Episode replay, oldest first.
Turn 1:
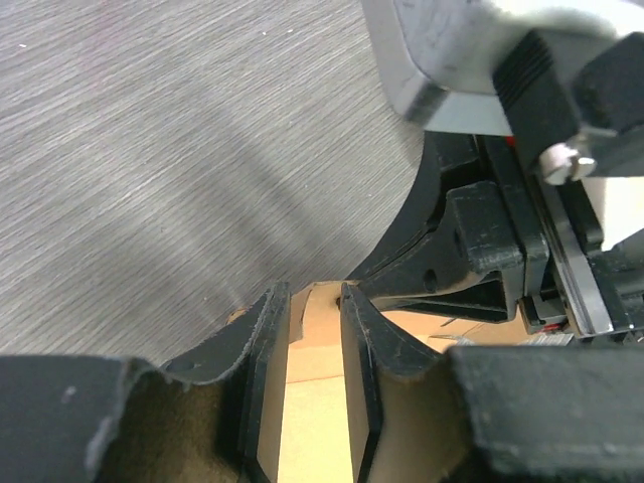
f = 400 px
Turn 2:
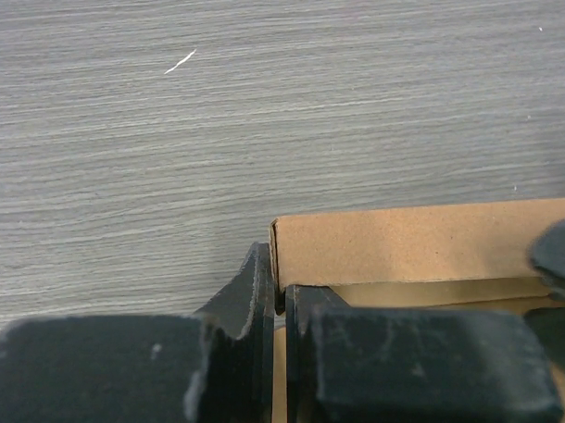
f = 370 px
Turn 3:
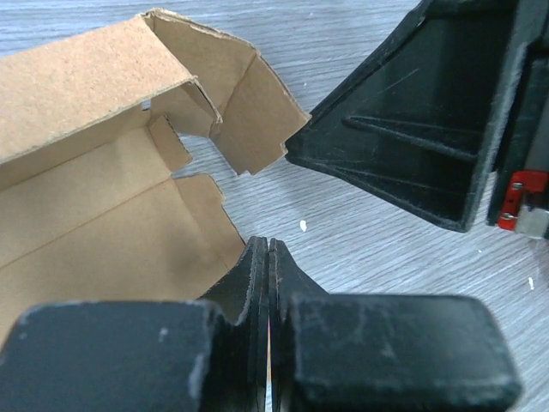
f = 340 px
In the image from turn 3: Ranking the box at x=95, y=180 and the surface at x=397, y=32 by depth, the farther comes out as the box at x=95, y=180.
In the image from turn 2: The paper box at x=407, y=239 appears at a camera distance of 102 millimetres.
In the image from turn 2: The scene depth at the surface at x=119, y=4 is 250 millimetres.
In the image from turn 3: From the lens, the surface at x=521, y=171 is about 88 millimetres away.
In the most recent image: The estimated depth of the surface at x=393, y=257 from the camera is 201 millimetres.
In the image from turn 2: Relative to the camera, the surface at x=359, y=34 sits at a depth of 236 millimetres.
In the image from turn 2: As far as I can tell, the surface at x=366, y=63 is 228 millimetres from the camera.
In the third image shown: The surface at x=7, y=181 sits 128 millimetres from the camera.
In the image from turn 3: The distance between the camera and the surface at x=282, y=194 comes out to 182 millimetres.
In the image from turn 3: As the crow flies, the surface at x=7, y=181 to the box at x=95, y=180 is 30 millimetres.
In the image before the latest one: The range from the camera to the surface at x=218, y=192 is 202 millimetres.
